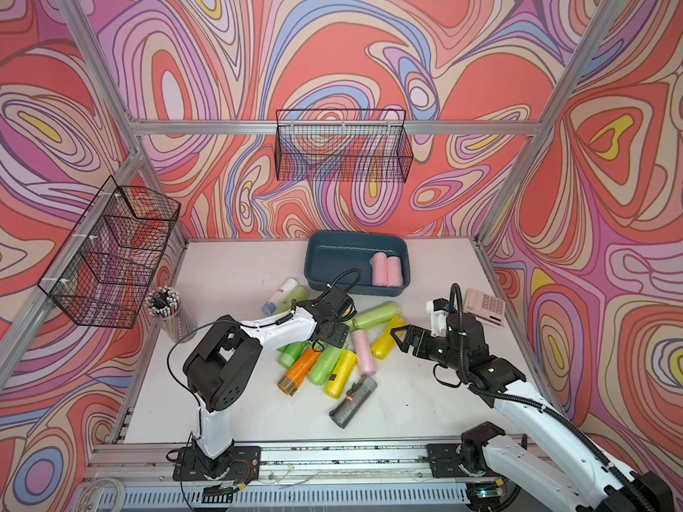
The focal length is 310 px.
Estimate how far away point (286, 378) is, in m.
0.850
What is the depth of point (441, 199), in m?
1.134
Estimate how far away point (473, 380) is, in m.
0.578
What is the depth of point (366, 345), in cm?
90.5
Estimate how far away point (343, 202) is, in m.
1.141
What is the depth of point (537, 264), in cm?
94.7
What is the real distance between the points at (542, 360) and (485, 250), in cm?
46.6
